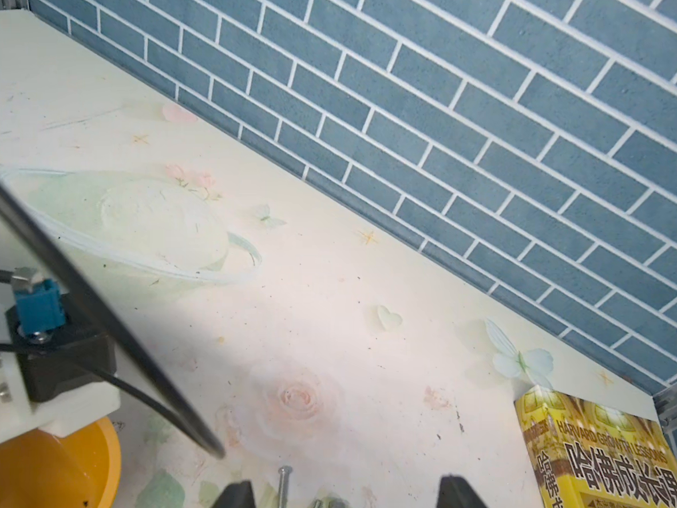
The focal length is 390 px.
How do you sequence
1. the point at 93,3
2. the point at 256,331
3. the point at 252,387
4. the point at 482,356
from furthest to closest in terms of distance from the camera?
1. the point at 93,3
2. the point at 482,356
3. the point at 256,331
4. the point at 252,387

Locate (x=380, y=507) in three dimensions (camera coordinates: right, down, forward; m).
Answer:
(0.035, 0.196, 0.310)

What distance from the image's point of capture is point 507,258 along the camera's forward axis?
1.874 ft

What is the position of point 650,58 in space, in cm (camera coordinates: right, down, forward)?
(32.2, -18.7, 41.1)

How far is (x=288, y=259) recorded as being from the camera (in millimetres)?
475

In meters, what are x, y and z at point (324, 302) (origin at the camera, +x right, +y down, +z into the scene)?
(-0.016, 0.054, 0.447)

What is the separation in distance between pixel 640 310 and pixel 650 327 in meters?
0.03

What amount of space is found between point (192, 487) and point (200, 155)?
16.12 inches

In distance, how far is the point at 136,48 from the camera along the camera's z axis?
0.65 metres

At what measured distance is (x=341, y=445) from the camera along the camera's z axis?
33.4cm

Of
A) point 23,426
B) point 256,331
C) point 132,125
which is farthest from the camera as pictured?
point 132,125

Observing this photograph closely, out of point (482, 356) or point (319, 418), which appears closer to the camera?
point (319, 418)

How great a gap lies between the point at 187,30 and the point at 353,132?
0.968 feet

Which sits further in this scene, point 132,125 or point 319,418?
point 132,125

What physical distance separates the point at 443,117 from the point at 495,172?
9.7 cm

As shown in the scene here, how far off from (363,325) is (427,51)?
0.32m

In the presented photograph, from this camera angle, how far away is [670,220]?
0.47 meters

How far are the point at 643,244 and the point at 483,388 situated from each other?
0.27 m

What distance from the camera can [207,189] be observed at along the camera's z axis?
507 millimetres

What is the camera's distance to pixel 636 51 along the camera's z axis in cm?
41.3

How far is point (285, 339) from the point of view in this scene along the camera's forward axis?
0.39 metres

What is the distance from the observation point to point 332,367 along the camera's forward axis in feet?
1.27

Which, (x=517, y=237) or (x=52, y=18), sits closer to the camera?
(x=517, y=237)
